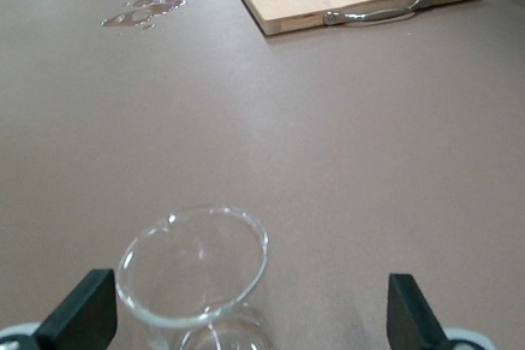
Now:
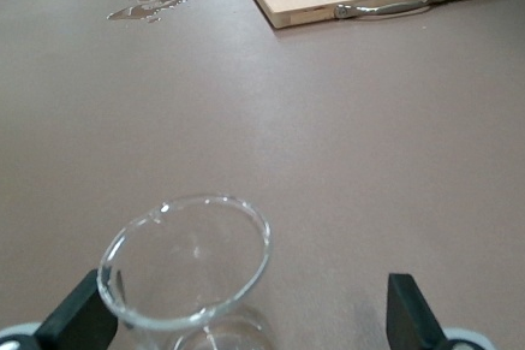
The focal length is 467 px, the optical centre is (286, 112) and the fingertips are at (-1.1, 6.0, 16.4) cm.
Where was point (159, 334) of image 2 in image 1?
[168, 331]
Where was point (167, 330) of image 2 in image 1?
[176, 327]
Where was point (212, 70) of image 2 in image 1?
[206, 78]
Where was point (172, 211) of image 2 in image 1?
[178, 220]
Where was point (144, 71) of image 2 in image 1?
[140, 79]
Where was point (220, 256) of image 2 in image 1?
[223, 261]
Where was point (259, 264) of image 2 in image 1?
[259, 267]
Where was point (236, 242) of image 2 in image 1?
[237, 247]
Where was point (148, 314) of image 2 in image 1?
[158, 313]
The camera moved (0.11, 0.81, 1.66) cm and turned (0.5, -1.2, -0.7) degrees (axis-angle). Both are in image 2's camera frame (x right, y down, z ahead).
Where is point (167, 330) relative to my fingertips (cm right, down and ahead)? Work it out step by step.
Same point in image 1: (176, 327)
Lens distortion: small
Corrected for the turn = (176, 327) rotated by (-0.5, 1.2, 0.7) degrees = (183, 330)
Disparity in x = 183 − 167 = 16 px
Pixels from centre = 183 − 286 = -103 px
Depth = (focal length × move right − pixels from centre × move ahead) / disparity = (467 × 0.11 − (-103) × 1.66) / 16 = (51.37 − (-170.98)) / 16 = 222.35 / 16 = 13.9 cm
Right of the camera = (x − centre x) × depth / focal length = (167 − 286) × 13.9 / 467 = -3.5 cm
Down from the camera = (y − centre y) × depth / focal length = (330 − 112) × 13.9 / 467 = 6.5 cm
Offset = (right, down, depth) − fingertips = (-3.5, 6.5, 13.9) − (-1.1, 6.0, 16.4) = (-2.4, 0.5, -2.5) cm
Would closing now pinch that exact spot? maybe
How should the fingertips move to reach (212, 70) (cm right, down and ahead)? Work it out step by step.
Same point in image 1: (206, 78)
Lens distortion: small, but the parallax is too slight for a reliable depth
Depth by eye ≈ 38.0 cm
Right of the camera = (x − centre x) × depth / focal length = (212 − 286) × 38.0 / 467 = -6.0 cm
Down from the camera = (y − centre y) × depth / focal length = (70 − 112) × 38.0 / 467 = -3.4 cm
Offset = (right, down, depth) − fingertips = (-6.0, -3.4, 38.0) − (-1.1, 6.0, 16.4) = (-4.9, -9.4, 21.6) cm
Would closing now pinch that exact spot? no
